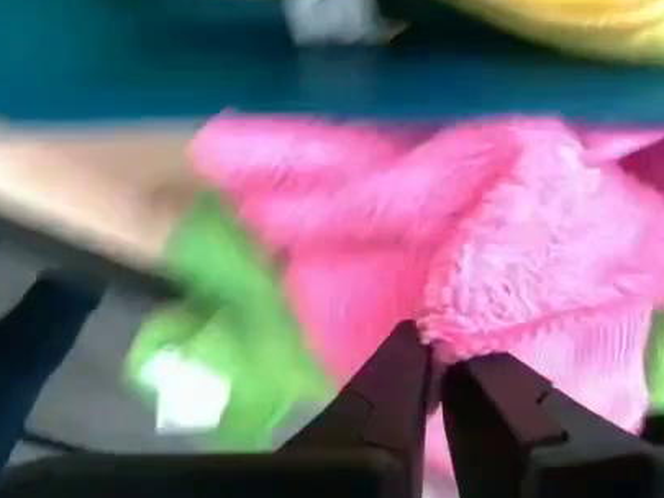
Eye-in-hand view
Q1. what depth is the pink towel at column 463, row 331 at
Report lengths in centimeters. Roughly is fine.
A1. 9cm

Q2. Let me know whether the surface at column 391, row 174 is farther from the camera than 20cm.
A2. nope

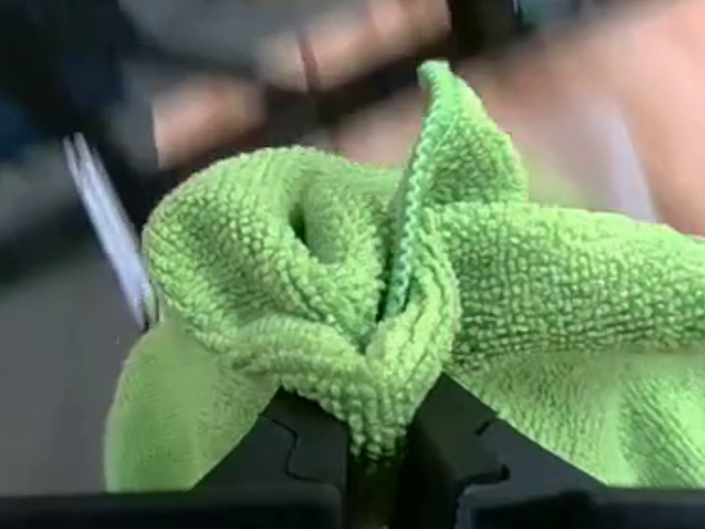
Q3. what depth is the green towel at column 454, row 280 at
Report lengths in centimeters. Roughly is fine.
A3. 10cm

Q4. Let me know whether the surface at column 660, row 70 is farther from the camera than 60cm.
A4. nope

